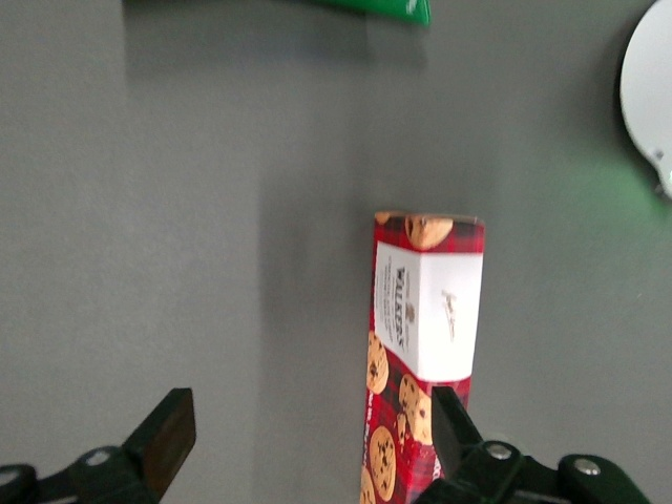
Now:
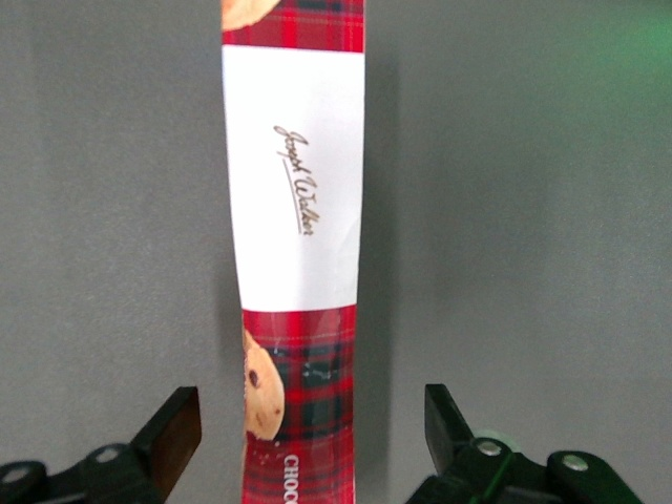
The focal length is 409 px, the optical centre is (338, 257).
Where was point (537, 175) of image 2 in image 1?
[538, 289]
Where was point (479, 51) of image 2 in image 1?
[509, 219]
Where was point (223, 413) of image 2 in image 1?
[348, 434]
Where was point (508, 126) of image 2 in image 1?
[523, 261]
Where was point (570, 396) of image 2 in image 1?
[553, 423]
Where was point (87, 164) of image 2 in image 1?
[285, 286]
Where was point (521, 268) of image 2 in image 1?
[527, 344]
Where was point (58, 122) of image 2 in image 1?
[271, 262]
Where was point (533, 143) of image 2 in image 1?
[537, 270]
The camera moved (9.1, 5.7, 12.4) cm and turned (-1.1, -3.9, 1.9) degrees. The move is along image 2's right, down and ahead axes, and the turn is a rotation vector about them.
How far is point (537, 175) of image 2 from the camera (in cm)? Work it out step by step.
Match in image 1: (538, 289)
Lens distortion: small
Corrected for the turn = (538, 289) rotated by (1.1, 3.9, -1.9) degrees = (574, 275)
Parallax in y = 275 - 175 = 100 px
Pixels from centre = 275 - 257 = 18 px
Depth = (focal length * move down - pixels from centre * move ahead) / parallax = (409 * 5.7 - 18 * 12.4) / 100 = (2331.3 - 223.2) / 100 = 2108.1 / 100 = 21.1 cm
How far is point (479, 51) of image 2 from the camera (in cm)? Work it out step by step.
Match in image 1: (509, 219)
Lens distortion: small
Corrected for the turn = (509, 219) rotated by (1.1, 3.9, -1.9) degrees = (542, 203)
Parallax in y = 203 - 51 = 152 px
Pixels from centre = 203 - 257 = -54 px
Depth = (focal length * move down - pixels from centre * move ahead) / parallax = (409 * 5.7 - (-54) * 12.4) / 152 = (2331.3 - (-669.6)) / 152 = 3000.9 / 152 = 19.7 cm
